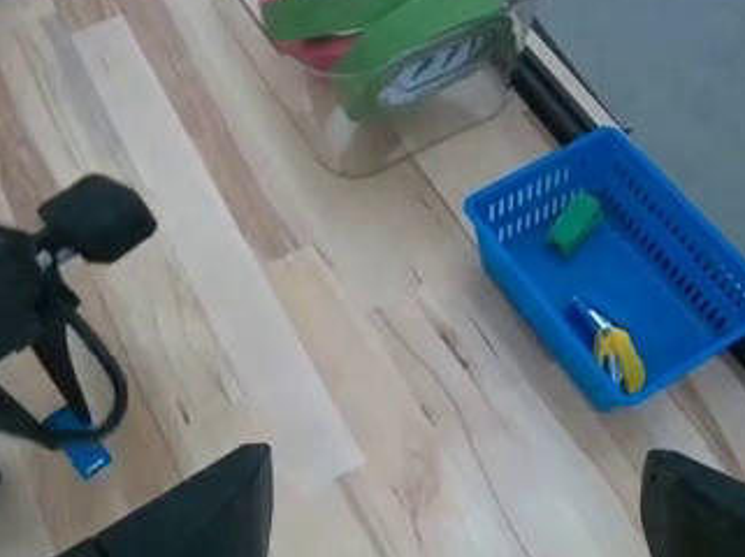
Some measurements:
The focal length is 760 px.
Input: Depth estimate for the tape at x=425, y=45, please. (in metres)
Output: Approximately 0.430 m
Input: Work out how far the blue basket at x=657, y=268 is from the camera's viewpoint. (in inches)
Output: Approximately 18.6 in
